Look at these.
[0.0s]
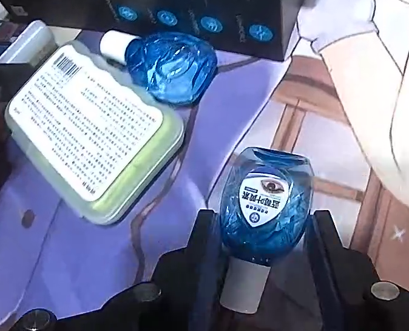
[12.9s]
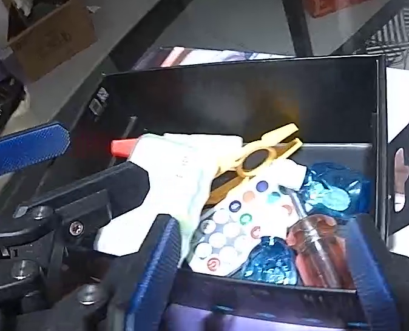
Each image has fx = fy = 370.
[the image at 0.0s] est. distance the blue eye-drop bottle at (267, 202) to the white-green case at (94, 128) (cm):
7.2
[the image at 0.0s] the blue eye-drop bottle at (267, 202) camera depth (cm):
11.2
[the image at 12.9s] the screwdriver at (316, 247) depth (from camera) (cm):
17.0
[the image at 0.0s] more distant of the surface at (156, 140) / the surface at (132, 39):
surface at (132, 39)
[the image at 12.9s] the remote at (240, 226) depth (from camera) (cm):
20.6
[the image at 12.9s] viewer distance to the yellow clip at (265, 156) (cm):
22.0
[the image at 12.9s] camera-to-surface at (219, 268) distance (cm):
19.5
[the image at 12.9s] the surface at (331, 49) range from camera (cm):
28.4
